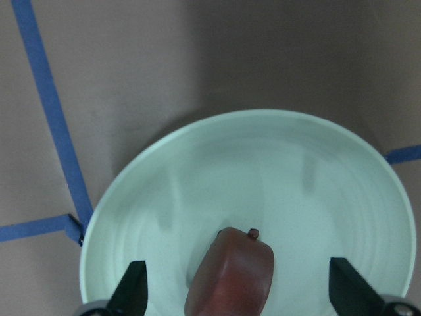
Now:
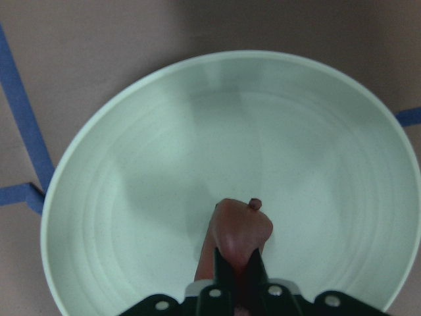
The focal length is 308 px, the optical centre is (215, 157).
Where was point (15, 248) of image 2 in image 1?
[52, 271]
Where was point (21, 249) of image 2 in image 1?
[57, 272]
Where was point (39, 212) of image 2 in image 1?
[75, 240]
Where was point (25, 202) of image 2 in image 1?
[64, 231]
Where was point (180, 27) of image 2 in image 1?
[200, 86]
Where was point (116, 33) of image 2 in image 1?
[148, 91]
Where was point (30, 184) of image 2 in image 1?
[69, 215]
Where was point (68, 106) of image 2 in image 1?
[105, 150]
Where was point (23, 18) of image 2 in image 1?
[73, 80]
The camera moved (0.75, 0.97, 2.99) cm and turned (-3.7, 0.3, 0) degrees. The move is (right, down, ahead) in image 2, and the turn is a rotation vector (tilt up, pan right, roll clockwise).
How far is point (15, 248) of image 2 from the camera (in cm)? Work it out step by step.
Match in image 1: (52, 271)
Lens distortion: small
Corrected for the turn = (52, 271) rotated by (3.7, -0.3, 0) degrees = (53, 249)
Parallax in x = 53 - 15 = 38 px
Pixels from centre = 53 - 215 = -162 px
Depth = (focal length * move right - pixels from centre * move ahead) / parallax = (308 * 0.75 - (-162) * 2.99) / 38 = (231 - (-484.38)) / 38 = 715.38 / 38 = 18.8 cm
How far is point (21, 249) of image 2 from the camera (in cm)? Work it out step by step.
Match in image 1: (57, 272)
Lens distortion: small
Corrected for the turn = (57, 272) rotated by (3.7, -0.3, 0) degrees = (58, 250)
Parallax in x = 58 - 21 = 37 px
Pixels from centre = 58 - 215 = -157 px
Depth = (focal length * move right - pixels from centre * move ahead) / parallax = (308 * 0.75 - (-157) * 2.99) / 37 = (231 - (-469.43)) / 37 = 700.43 / 37 = 18.9 cm
